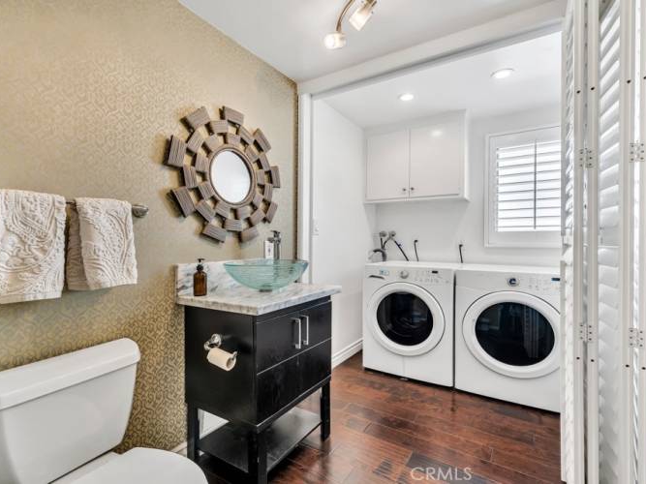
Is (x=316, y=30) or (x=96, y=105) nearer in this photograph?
(x=96, y=105)

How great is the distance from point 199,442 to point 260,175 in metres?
1.50

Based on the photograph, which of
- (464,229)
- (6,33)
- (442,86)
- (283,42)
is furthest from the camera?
(464,229)

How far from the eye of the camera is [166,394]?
1.57 m

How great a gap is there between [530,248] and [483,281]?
0.78 metres

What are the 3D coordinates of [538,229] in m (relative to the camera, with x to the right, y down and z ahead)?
(1.75, -0.10, 2.71)

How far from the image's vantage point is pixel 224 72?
72.9 inches

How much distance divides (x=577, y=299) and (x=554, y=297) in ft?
3.86

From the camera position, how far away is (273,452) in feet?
5.27

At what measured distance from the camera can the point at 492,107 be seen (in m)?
2.73

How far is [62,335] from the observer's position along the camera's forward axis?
1.21 m

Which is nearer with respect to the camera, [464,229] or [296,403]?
[296,403]

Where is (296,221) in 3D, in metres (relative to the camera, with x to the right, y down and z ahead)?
(-0.19, -0.15, 2.39)

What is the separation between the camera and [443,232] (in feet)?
10.3

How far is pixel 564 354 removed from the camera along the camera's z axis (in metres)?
1.52

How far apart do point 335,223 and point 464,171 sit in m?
1.16

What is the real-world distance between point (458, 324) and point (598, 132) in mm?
1677

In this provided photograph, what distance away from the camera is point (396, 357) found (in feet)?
8.65

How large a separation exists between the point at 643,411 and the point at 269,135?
2.09 meters

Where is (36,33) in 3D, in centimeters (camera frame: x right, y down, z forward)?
(-101, -74, 114)

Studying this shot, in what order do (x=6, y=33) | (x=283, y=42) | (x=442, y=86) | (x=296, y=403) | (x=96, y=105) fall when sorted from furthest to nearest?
(x=442, y=86)
(x=283, y=42)
(x=296, y=403)
(x=96, y=105)
(x=6, y=33)

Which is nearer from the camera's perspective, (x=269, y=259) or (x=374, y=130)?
(x=269, y=259)

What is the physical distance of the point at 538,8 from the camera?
1598 mm
